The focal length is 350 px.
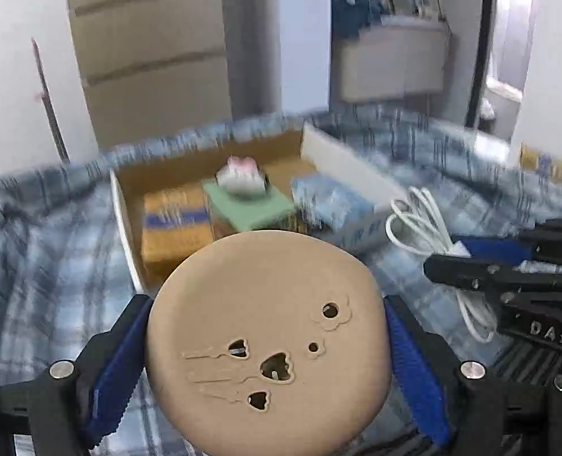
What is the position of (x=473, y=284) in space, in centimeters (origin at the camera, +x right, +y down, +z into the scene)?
(10.5, 3.2, 16.8)

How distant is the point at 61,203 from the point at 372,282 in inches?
15.20

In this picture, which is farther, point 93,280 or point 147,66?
point 147,66

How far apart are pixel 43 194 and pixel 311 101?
4.343 ft

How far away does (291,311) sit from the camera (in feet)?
0.363

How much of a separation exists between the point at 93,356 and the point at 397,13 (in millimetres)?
2326

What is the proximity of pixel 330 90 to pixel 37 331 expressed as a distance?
1643mm

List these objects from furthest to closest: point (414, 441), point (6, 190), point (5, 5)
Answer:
point (5, 5), point (6, 190), point (414, 441)

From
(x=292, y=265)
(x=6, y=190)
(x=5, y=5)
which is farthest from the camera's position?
(x=5, y=5)

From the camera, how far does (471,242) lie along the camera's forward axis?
19.8 centimetres

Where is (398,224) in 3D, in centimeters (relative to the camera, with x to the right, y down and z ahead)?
(11.0, -0.3, 31.3)

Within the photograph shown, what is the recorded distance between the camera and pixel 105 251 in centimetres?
30.8

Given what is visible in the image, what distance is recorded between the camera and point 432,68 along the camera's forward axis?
166.5 cm

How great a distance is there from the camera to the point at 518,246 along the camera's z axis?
6.85 inches

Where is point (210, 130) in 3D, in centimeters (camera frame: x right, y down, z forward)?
(-10.8, -15.0, 51.3)

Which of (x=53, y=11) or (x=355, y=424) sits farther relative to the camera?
(x=53, y=11)

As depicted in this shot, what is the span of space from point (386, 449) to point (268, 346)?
0.122 m

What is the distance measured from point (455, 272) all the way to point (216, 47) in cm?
117.5

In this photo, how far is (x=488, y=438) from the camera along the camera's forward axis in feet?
0.174

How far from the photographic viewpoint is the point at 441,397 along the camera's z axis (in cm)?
7.0

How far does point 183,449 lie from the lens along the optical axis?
17.1 centimetres

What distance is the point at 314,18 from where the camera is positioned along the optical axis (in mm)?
1247

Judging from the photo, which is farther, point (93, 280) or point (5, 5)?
point (5, 5)
